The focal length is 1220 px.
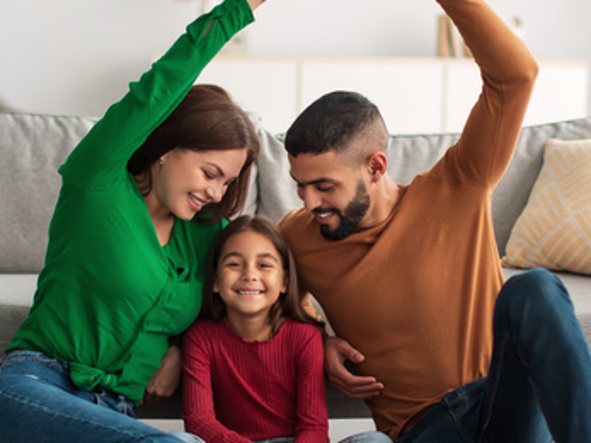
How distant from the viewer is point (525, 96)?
2.03m

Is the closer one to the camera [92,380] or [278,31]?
[92,380]

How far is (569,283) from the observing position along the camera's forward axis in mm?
2712

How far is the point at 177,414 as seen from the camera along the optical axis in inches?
96.8

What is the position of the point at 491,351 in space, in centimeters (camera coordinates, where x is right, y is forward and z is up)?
(34, 210, -23)

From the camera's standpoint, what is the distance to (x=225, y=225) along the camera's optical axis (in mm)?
2277

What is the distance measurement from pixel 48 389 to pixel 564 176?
57.2 inches

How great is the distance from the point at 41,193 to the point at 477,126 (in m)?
1.30

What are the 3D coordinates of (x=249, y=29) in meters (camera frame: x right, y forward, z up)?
(-0.22, 5.93, 0.92)

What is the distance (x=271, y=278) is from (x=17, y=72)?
13.2ft

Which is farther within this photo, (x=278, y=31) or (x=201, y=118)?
(x=278, y=31)

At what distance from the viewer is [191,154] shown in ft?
6.80

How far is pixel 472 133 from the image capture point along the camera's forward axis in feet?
6.79

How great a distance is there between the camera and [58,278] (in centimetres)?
209

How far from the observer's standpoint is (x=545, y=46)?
6.10 m

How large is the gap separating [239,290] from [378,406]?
0.33 meters

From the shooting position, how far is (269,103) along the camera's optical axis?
214 inches

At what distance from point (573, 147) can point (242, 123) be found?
45.2 inches

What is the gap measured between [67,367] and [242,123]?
514 millimetres

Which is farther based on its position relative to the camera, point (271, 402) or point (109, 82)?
point (109, 82)

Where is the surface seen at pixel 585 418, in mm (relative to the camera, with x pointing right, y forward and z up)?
(434, 1801, -294)
